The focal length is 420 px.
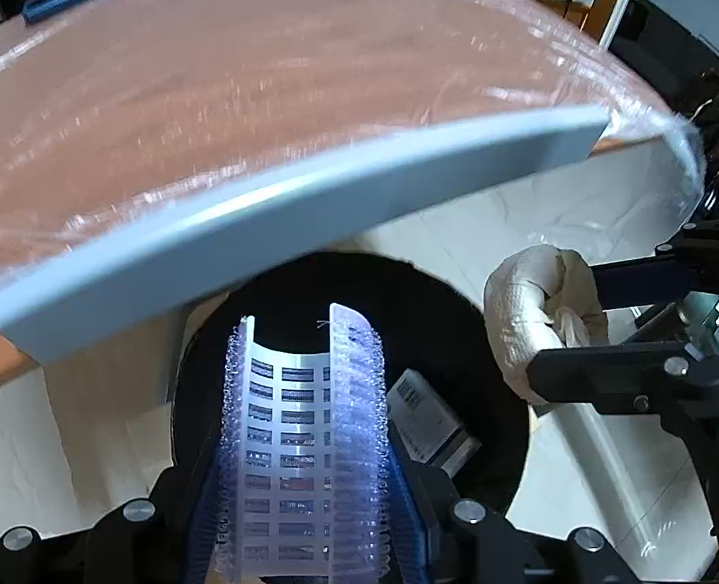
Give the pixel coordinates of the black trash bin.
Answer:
[495, 382]

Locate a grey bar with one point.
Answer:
(293, 220)

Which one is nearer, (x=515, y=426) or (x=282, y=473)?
(x=282, y=473)

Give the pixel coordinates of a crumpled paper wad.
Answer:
(529, 314)

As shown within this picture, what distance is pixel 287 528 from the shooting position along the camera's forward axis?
7.9 centimetres

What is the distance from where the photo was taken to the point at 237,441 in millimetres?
88

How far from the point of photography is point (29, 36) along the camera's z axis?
0.231 m

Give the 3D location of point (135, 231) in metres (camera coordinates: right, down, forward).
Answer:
(-0.065, -0.019, 0.108)

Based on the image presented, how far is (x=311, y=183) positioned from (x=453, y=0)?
30.4 centimetres

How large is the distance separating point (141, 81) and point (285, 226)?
5.45 inches

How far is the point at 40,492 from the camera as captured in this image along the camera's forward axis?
0.573 meters

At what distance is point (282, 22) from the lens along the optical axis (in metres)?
0.229

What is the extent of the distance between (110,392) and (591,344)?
99.2cm

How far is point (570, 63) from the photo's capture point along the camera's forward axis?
0.871ft

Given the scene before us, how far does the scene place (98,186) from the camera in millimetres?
140

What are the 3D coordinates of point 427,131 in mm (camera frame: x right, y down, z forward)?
(27, -61, 147)

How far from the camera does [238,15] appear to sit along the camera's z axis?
0.762ft

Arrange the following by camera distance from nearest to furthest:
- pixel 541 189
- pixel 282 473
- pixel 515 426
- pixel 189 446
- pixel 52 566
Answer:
pixel 52 566 → pixel 282 473 → pixel 189 446 → pixel 515 426 → pixel 541 189

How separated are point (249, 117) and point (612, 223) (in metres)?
0.463

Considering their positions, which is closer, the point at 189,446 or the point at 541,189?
the point at 189,446

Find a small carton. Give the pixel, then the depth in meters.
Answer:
(424, 419), 0.319 meters
